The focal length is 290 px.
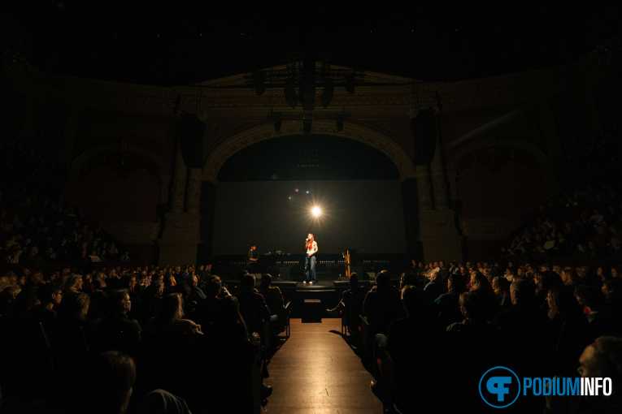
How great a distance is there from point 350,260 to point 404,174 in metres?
4.69

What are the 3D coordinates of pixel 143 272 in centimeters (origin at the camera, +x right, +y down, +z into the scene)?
(-433, 169, 753)

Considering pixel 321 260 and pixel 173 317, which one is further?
pixel 321 260

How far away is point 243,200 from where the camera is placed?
47.8 feet

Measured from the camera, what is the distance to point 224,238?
14.2m

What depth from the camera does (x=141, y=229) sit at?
11.9m

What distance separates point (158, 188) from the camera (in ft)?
40.8

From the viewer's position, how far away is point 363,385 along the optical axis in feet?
10.6

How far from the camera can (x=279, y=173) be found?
48.4 ft

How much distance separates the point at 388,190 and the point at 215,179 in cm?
824

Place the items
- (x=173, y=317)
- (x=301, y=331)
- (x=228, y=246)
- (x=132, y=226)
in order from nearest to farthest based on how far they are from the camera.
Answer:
1. (x=173, y=317)
2. (x=301, y=331)
3. (x=132, y=226)
4. (x=228, y=246)

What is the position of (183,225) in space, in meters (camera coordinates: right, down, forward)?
(-5.19, 0.74, 11.84)

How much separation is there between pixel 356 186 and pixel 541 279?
449 inches

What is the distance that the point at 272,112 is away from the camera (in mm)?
11680

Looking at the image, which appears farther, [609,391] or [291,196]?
[291,196]

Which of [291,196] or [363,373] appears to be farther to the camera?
[291,196]

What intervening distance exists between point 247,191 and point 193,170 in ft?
9.85

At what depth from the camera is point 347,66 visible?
1286 cm

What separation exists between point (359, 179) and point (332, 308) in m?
8.06

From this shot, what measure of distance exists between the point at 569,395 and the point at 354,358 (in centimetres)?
269

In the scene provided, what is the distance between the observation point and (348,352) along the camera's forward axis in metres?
4.42

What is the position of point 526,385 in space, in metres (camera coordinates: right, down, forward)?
(1.52, 1.26, 2.05)

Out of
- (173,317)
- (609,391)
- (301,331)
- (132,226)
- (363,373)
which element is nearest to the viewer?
(609,391)
